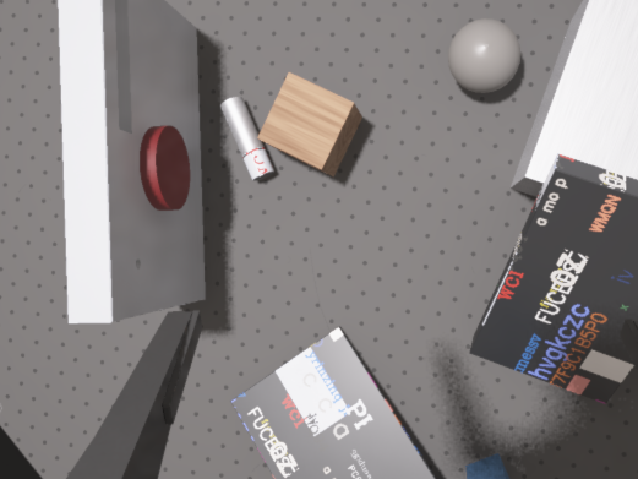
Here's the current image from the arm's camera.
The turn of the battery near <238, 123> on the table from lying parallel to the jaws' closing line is 65 deg.
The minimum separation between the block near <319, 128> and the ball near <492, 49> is 56 millimetres.
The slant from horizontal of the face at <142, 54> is 90 deg.
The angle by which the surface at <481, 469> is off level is 90 deg.
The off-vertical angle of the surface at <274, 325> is 90 deg.
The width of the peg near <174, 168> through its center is 44 millimetres.
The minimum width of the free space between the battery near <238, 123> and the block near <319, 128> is 5 millimetres.
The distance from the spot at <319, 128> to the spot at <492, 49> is 101 millimetres.
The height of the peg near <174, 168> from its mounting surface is 8 millimetres.
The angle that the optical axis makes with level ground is 79 deg.
